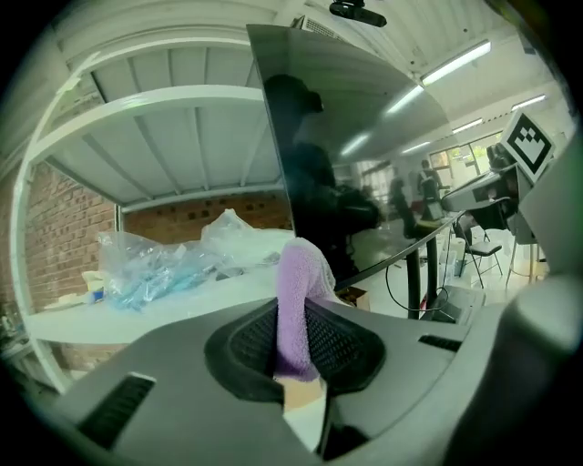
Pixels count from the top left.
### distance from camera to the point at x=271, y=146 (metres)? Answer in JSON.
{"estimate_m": 0.510}

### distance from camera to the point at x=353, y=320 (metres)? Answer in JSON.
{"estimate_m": 0.063}

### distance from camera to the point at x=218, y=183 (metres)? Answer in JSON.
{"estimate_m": 0.684}

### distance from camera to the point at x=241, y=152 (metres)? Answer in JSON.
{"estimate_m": 0.488}

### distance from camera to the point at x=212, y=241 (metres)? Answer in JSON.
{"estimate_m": 0.361}

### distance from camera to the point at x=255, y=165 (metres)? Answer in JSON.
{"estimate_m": 0.616}

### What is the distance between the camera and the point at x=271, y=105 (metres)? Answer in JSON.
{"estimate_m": 0.155}

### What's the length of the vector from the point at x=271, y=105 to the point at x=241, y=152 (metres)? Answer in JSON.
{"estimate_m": 0.397}

